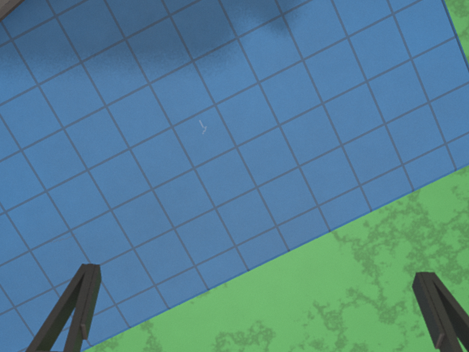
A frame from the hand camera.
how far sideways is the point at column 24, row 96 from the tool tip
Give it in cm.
Left: 8.1 cm
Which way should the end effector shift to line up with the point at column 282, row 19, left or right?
Right
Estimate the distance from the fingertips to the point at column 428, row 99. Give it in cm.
About 12.9 cm
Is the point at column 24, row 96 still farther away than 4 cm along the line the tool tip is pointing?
Yes
